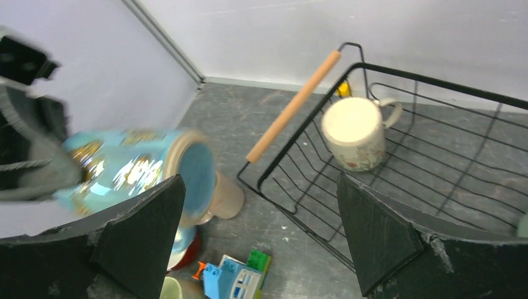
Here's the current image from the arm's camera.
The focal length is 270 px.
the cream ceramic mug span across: 112 millimetres
